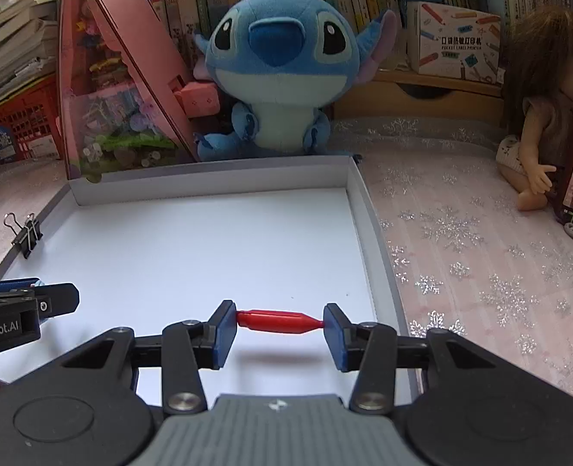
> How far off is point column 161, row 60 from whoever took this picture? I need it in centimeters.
Point column 161, row 60 sits about 29.4 centimeters away.
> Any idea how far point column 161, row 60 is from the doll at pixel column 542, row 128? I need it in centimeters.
Roughly 43.3 centimeters.
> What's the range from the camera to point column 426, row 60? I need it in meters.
The camera is 0.332 meters from point column 426, row 60.
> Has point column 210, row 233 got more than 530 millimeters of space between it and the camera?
No
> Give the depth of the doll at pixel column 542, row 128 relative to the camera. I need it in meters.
0.265 meters, roughly.
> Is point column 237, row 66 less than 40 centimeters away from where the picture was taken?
Yes
